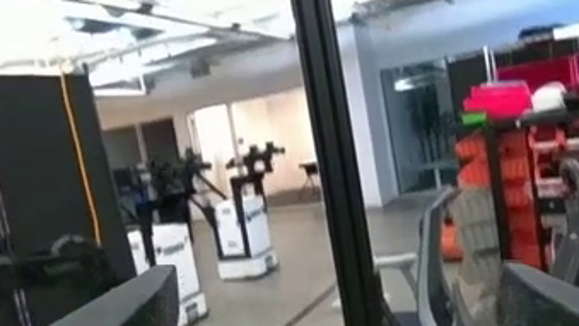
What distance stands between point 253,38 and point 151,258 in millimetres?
2438

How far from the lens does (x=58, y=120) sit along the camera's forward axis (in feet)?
7.699

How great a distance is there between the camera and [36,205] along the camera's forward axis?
7.356ft

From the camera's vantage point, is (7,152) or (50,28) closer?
(7,152)

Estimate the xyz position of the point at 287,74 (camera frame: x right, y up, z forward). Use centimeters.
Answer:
(-1.8, 82.6, 524.5)

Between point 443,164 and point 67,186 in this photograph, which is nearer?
point 67,186

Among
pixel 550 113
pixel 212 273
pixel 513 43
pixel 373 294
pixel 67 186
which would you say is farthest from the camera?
pixel 212 273

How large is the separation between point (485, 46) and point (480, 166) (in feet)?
8.359

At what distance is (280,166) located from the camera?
205.09 inches

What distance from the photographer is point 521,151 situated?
7.738 ft

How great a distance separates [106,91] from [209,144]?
3.484 ft

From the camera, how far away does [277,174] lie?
521.5cm

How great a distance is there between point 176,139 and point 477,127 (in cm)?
327.3

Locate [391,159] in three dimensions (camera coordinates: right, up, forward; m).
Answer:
(0.968, 0.027, 5.266)

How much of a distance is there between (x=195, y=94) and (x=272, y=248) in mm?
1653

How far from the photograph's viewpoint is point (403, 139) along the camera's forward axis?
524.2 cm

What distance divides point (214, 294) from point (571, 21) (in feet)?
12.732

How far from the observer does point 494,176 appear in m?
2.508

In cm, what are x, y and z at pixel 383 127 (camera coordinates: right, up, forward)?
(89.3, 33.5, 531.5)

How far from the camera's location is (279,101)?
5186 millimetres

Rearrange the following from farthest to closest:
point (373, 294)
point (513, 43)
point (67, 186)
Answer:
point (513, 43) → point (67, 186) → point (373, 294)

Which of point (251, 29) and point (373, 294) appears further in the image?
point (251, 29)

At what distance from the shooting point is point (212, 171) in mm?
5003
